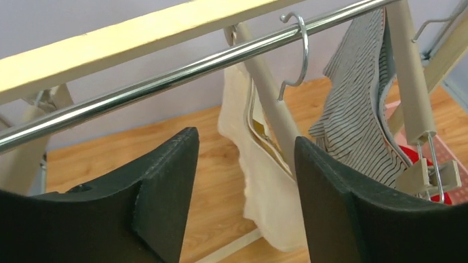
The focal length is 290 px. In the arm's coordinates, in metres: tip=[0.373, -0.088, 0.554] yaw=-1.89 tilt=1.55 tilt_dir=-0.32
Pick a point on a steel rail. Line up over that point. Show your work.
Steel rail: at (152, 83)
Spot straight below the gripper: below the picture
Error right in the picture ≈ -0.043 m
Error up in the picture ≈ 0.018 m
Picture right, in the arm's axes = (cos(yaw), sin(yaw)) = (cos(-1.89), sin(-1.89)) = (-0.314, -0.949)
Picture up, in the arm's axes = (-sin(yaw), cos(yaw)) = (0.949, -0.314)
Move = error right × picture right + error up × picture up = -0.043 × (-0.314, -0.949) + 0.018 × (0.949, -0.314) = (0.031, 0.035) m
Target = tip + move = (0.373, -0.088) + (0.031, 0.035) = (0.404, -0.053) m
Distance to move = √(0.031² + 0.035²) = 0.047 m
Already lined up (within 0.02 m)? 0.047 ≥ 0.02, so no
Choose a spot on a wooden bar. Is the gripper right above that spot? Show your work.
Wooden bar: at (152, 22)
Spot straight below the gripper: below the picture
Error right in the picture ≈ -0.036 m
Error up in the picture ≈ 0.023 m
Picture right, in the arm's axes = (cos(yaw), sin(yaw)) = (cos(-1.89), sin(-1.89)) = (-0.314, -0.949)
Picture up, in the arm's axes = (-sin(yaw), cos(yaw)) = (0.949, -0.314)
Move = error right × picture right + error up × picture up = -0.036 × (-0.314, -0.949) + 0.023 × (0.949, -0.314) = (0.033, 0.027) m
Target = tip + move = (0.373, -0.088) + (0.033, 0.027) = (0.406, -0.061) m
Distance to move = √(0.033² + 0.027²) = 0.043 m
Lined up (within 0.02 m)? 0.043 ≥ 0.02, so no
